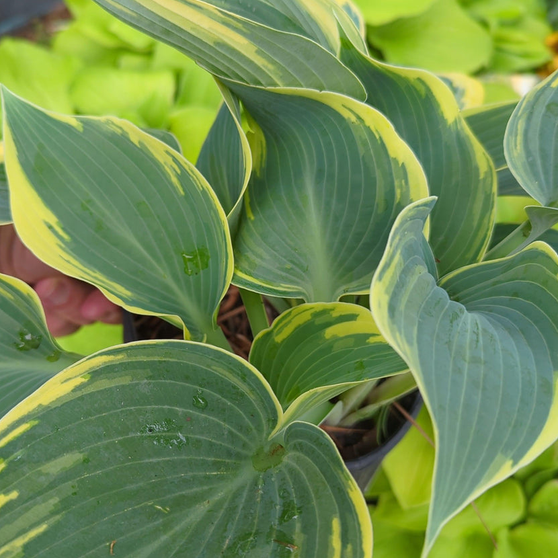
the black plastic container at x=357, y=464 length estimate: 15.9 centimeters
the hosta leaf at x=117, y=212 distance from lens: 35.3 centimeters
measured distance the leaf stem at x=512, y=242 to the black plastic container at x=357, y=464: 13.9 centimeters
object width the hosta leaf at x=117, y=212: 7.6 centimeters
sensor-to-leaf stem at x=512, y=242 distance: 38.6 centimeters
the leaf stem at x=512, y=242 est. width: 1.0 centimeters
